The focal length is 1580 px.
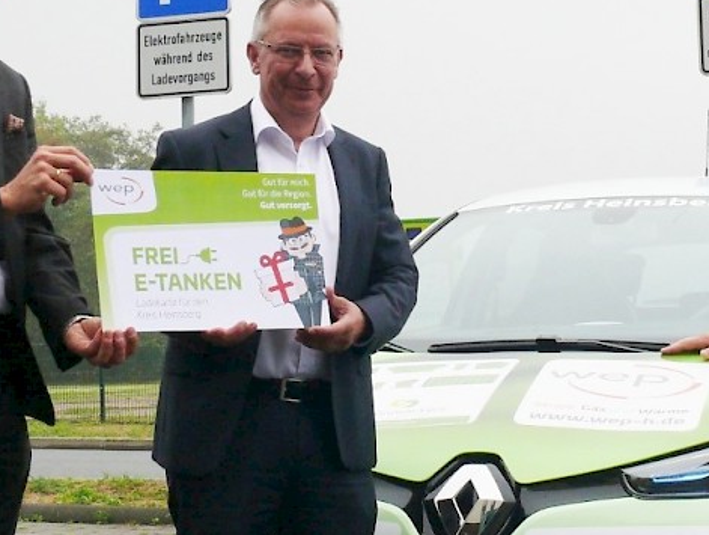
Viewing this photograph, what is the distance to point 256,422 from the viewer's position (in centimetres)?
346

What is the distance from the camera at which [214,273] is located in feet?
11.0

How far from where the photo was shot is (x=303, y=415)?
3476 millimetres

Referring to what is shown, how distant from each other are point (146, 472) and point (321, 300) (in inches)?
416

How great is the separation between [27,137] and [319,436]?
914 millimetres

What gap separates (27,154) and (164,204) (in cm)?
34

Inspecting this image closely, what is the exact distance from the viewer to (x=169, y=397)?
351cm

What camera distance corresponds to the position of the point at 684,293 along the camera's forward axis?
4.61 meters

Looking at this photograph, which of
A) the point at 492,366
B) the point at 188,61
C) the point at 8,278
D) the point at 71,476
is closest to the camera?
the point at 8,278

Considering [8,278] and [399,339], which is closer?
[8,278]

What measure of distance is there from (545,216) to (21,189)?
2.40 metres

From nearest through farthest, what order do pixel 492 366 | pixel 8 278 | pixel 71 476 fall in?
pixel 8 278 → pixel 492 366 → pixel 71 476

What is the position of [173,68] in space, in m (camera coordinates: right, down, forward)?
(-0.98, -1.08, 8.68)

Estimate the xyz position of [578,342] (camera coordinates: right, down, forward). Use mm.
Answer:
(605, 203, 4243)

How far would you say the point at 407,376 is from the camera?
4201mm

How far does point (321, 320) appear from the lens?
11.1ft

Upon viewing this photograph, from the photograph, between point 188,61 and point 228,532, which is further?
point 188,61

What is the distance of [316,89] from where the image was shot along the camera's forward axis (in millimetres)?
3546

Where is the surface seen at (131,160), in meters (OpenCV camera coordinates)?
(-9.03, -4.36, 65.02)

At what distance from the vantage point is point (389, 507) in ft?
12.0

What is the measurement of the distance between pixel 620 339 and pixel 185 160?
1.39 m

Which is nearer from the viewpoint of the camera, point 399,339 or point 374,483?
point 374,483

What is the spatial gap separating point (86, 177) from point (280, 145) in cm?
60
